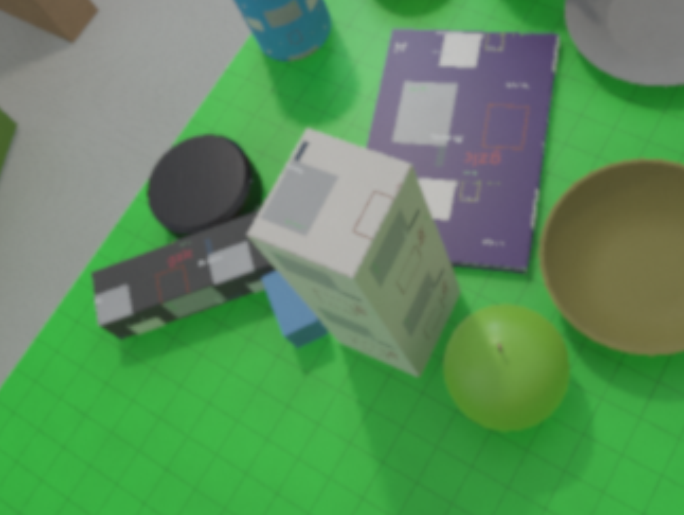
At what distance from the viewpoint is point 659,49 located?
0.67 metres

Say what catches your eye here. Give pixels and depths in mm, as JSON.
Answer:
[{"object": "plate", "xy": [663, 5], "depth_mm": 682}, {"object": "bowl", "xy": [649, 257], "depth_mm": 611}]

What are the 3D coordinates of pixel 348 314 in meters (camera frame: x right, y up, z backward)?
(0.004, -0.034, -0.543)

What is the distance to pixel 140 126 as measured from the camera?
1945 mm

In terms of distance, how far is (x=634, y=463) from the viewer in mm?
568

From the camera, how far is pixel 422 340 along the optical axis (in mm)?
598

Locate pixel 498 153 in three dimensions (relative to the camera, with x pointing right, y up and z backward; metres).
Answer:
(0.116, 0.076, -0.662)

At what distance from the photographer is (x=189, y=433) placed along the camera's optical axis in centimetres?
65.2

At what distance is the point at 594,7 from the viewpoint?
690 mm

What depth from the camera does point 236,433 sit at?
2.110ft

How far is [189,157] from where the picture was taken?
70.0 cm

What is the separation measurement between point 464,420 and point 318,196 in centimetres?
21.3
